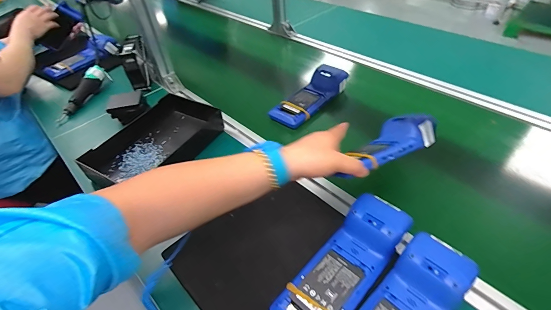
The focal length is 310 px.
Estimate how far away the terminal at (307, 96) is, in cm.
74.0
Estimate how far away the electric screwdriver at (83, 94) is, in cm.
82.8
